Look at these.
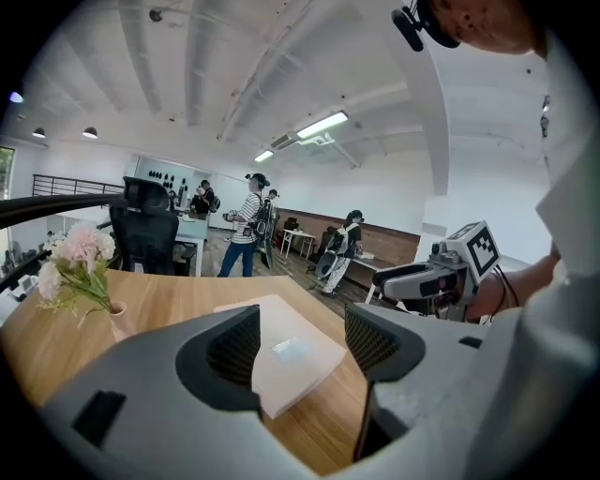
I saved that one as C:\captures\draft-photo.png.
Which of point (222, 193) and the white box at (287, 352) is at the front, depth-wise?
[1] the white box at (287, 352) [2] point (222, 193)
[1] the white box at (287, 352)
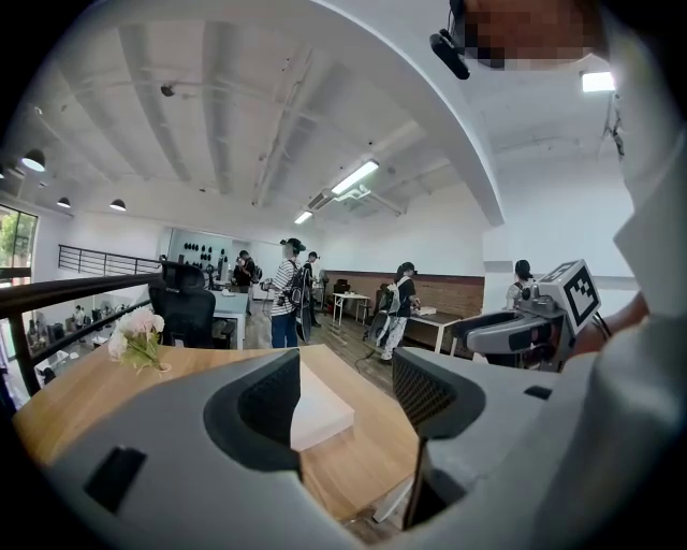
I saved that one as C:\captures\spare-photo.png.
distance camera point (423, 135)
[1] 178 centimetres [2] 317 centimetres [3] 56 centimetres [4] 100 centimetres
[1] 178 centimetres
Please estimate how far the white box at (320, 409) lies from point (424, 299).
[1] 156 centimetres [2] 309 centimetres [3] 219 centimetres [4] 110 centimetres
[2] 309 centimetres
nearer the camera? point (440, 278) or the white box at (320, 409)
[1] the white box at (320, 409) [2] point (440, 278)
[1] the white box at (320, 409)
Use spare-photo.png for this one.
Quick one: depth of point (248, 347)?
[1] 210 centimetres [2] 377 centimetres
[1] 210 centimetres
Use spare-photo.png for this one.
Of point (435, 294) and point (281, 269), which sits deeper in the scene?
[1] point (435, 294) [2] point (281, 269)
[1] point (435, 294)
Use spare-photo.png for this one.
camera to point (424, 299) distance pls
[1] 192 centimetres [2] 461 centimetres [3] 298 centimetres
[3] 298 centimetres
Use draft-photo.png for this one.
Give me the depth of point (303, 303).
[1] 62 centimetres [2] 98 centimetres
[1] 62 centimetres
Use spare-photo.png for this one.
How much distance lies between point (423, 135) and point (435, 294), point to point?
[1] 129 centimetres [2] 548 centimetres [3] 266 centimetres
[3] 266 centimetres
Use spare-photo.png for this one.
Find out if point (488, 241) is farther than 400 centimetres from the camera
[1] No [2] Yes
[1] No
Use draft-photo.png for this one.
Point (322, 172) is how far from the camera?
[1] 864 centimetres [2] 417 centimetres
[2] 417 centimetres
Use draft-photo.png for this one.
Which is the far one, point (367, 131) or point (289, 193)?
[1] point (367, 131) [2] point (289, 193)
[2] point (289, 193)
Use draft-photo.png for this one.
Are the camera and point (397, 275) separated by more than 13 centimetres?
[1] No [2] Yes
[2] Yes
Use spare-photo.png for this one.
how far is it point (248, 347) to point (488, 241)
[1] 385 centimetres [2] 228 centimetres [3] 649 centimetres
[1] 385 centimetres
